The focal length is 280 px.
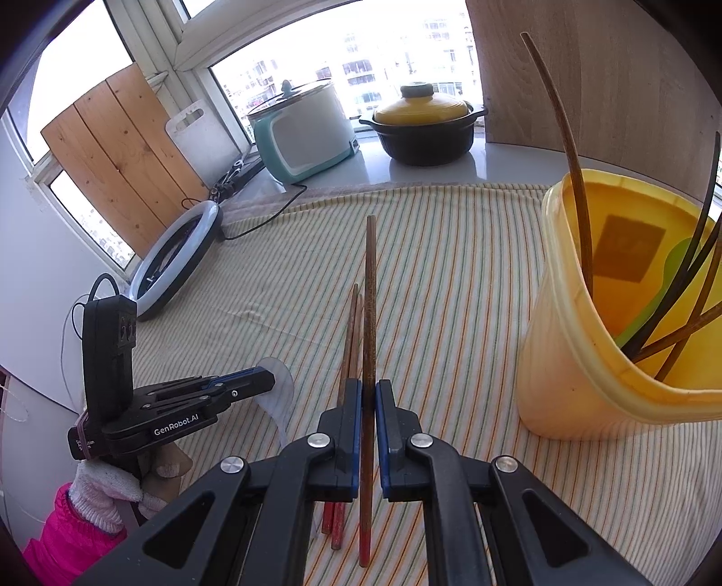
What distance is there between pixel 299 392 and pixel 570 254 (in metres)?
0.215

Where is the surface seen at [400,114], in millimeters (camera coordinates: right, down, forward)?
(52, -274, 311)

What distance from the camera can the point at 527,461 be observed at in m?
0.146

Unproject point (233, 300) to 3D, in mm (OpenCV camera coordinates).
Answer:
(-157, -13, 311)

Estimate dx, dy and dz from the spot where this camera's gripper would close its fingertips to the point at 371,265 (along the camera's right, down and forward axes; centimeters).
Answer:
(0.4, -6.2, 2.4)

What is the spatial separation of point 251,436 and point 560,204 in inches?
10.51

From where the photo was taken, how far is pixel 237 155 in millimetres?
607

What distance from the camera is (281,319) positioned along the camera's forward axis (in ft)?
0.898

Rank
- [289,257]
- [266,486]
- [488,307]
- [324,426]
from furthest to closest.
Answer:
[289,257], [488,307], [324,426], [266,486]

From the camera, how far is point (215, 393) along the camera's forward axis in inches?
6.75

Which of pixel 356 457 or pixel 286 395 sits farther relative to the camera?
pixel 286 395

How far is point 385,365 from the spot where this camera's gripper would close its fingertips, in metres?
0.090

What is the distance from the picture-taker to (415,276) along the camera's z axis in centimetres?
25.7

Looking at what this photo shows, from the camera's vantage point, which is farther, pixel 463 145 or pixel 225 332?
pixel 463 145

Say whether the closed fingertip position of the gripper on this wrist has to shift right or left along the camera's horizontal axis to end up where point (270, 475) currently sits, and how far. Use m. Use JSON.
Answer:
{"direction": "left", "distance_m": 0.027}

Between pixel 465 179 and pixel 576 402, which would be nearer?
pixel 576 402

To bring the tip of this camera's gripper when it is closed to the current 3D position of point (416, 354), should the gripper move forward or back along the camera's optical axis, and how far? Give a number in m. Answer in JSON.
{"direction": "forward", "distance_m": 0.086}

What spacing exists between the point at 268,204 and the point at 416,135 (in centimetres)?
26.0

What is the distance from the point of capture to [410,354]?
0.710 feet

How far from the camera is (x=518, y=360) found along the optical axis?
18.6cm

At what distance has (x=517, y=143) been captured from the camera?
1.161 ft

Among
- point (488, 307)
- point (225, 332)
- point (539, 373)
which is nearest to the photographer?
point (539, 373)

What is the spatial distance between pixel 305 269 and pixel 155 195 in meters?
0.452

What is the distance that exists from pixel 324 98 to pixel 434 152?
199mm

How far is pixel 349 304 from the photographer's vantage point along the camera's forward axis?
0.260 m

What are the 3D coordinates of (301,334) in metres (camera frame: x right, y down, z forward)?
(-0.058, 0.021, 0.257)

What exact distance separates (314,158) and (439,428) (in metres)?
0.429
